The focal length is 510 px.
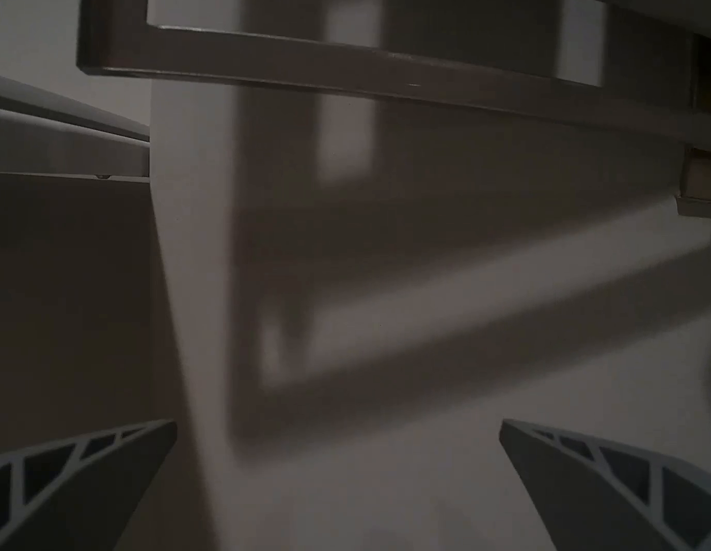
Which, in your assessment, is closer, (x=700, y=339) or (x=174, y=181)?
(x=174, y=181)

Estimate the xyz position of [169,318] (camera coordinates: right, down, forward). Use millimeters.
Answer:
(-98, 22, 258)

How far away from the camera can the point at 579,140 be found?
0.851 ft

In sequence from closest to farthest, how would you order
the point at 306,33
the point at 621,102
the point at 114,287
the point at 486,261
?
the point at 621,102
the point at 306,33
the point at 486,261
the point at 114,287

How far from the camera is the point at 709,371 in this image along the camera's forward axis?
0.942ft

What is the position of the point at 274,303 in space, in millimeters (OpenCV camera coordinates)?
(-42, 15, 261)

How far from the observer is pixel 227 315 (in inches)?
10.24

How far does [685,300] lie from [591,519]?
0.25 meters

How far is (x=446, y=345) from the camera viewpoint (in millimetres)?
272

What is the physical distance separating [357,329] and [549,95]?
0.472 feet

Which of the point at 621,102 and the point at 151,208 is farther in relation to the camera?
the point at 151,208

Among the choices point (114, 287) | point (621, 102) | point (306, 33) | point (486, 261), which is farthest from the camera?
point (114, 287)

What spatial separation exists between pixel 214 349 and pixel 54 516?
0.20 metres

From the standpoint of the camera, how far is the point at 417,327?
0.27m

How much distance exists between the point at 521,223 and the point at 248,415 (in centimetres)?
18.0

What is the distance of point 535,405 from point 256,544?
0.600 feet

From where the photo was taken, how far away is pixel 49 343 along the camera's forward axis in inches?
15.64

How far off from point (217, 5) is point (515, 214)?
18.3 cm

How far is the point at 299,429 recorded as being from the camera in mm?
274

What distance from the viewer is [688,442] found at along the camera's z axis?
29.4cm

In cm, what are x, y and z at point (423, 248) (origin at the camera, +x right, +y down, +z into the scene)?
(3.6, -1.4, 26.3)

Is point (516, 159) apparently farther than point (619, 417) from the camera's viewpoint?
No

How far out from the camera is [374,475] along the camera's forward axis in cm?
28.1
